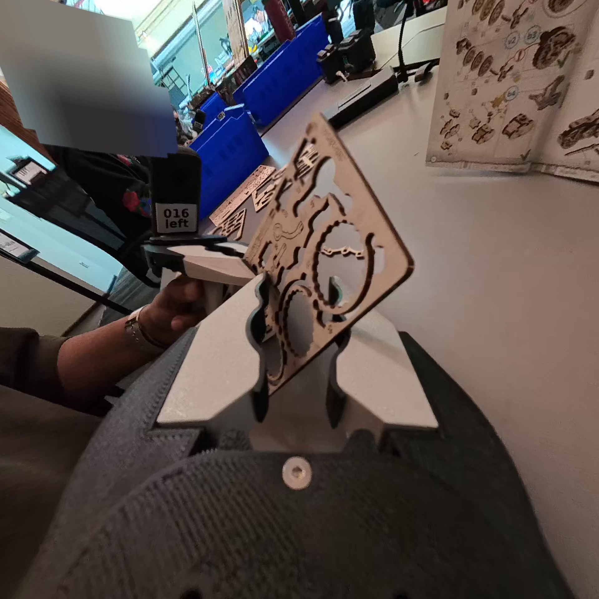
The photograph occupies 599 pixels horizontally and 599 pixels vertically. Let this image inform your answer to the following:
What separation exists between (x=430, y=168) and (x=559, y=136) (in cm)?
9.8

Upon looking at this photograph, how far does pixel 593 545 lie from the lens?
91 millimetres

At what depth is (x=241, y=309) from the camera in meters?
0.10

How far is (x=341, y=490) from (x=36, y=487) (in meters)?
0.30

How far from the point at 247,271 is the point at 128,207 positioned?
1.18 m

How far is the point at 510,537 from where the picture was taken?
45mm

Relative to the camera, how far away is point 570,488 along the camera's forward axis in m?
0.10

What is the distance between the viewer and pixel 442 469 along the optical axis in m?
0.05

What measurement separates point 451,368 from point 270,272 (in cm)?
12.0

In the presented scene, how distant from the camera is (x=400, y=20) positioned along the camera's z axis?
222.1 cm

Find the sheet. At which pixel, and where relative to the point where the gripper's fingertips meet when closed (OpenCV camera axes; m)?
(389,256), offset (0.029, 0.000, -0.070)

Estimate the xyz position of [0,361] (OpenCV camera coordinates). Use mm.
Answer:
(-331, 69, 278)

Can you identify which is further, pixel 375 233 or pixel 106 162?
pixel 106 162

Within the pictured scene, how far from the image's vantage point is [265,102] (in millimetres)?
717

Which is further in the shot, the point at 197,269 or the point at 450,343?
the point at 197,269

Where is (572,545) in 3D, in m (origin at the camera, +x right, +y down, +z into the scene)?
(0.102, 0.092, 0.094)

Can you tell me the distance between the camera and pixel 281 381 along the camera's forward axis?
14.1 cm
